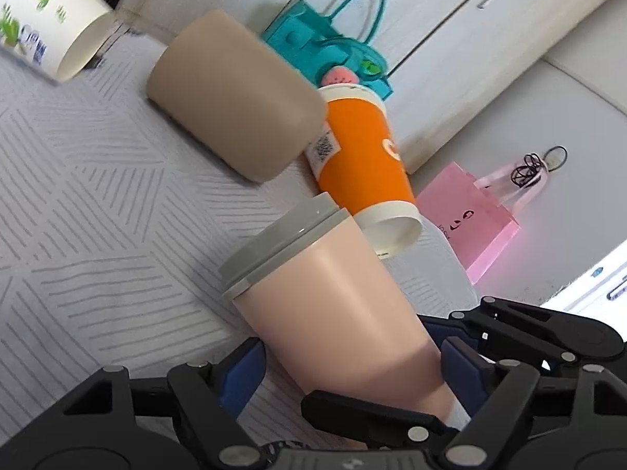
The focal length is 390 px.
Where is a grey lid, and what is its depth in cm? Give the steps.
Position in the image: (283, 241)
Edges: (225, 282), (334, 202)
Span in pixels = √((334 − 225)² + (282 − 202)²) = 135 px
Physical span ≈ 5.0 cm
Depth = focal length × physical span / span in pixels = 390 × 5.0 / 135 = 14.4 cm
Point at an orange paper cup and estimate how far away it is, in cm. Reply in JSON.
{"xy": [364, 162], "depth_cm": 27.3}
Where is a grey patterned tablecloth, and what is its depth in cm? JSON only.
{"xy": [35, 204], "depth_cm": 11.7}
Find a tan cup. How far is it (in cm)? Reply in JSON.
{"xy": [237, 95], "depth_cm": 19.7}
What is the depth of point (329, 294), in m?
0.13
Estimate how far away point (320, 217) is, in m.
0.14
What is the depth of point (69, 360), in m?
0.10
